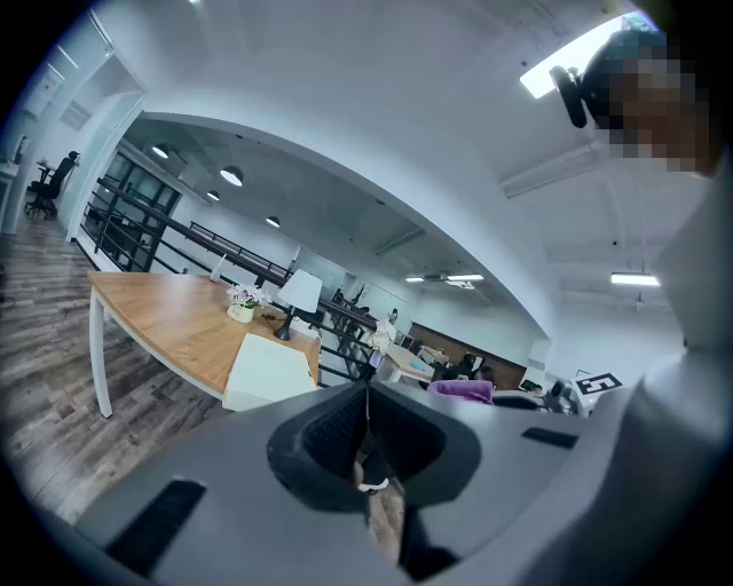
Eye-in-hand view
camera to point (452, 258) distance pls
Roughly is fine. ~4.1 meters
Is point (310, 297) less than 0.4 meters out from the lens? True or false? False
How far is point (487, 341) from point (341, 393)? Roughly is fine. ~5.1 meters
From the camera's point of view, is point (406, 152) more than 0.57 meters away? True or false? True
